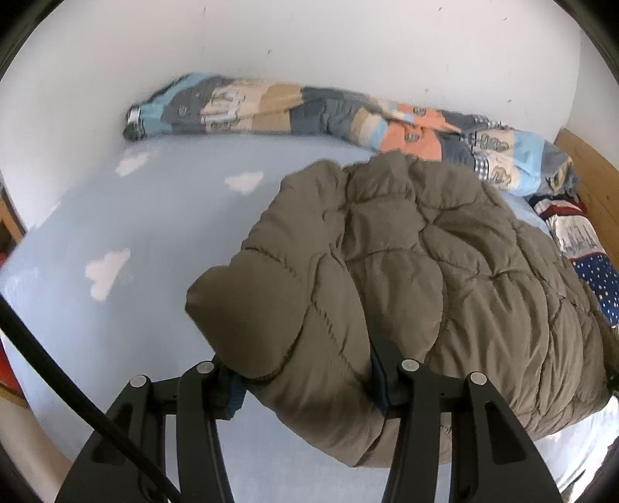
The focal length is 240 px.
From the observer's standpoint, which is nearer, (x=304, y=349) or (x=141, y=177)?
(x=304, y=349)

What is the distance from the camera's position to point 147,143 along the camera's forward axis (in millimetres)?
580

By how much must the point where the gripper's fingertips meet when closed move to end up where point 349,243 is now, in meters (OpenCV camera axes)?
(0.027, -0.045, 0.027)

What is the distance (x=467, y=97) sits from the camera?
71.3 centimetres

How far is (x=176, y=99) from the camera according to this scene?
561mm

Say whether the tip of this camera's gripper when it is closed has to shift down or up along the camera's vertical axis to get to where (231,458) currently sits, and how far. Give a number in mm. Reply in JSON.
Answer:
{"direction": "down", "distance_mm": 140}

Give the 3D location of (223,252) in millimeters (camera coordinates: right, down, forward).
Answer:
(-113, -9, 304)

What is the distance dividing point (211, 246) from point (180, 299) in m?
0.090

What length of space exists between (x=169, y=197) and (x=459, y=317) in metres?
0.463

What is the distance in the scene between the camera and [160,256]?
0.290m

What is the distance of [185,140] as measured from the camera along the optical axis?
0.585 m

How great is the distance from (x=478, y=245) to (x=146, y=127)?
89.7 cm

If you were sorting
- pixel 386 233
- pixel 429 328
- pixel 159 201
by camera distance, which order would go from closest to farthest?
pixel 429 328 < pixel 386 233 < pixel 159 201

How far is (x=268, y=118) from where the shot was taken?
0.579 metres

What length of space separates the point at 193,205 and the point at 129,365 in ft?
0.909

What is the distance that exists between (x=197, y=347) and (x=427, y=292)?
214 millimetres

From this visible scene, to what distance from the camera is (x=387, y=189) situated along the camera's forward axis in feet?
0.611

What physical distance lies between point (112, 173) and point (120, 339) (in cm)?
51.4

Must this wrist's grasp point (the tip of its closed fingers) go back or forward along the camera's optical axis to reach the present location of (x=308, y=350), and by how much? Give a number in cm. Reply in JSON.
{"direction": "back", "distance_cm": 5.4}

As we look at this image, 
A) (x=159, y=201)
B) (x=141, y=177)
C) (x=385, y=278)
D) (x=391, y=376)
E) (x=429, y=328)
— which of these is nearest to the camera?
(x=391, y=376)

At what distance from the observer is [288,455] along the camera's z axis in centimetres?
15.6

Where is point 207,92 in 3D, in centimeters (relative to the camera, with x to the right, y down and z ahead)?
(-33.5, -55.3, 59.6)

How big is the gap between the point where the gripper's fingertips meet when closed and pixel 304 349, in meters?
0.054

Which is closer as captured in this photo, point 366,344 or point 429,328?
point 366,344

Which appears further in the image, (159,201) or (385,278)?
(159,201)

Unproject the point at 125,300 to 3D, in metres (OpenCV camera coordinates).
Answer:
(-0.235, 0.052, 0.236)

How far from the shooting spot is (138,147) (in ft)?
1.848
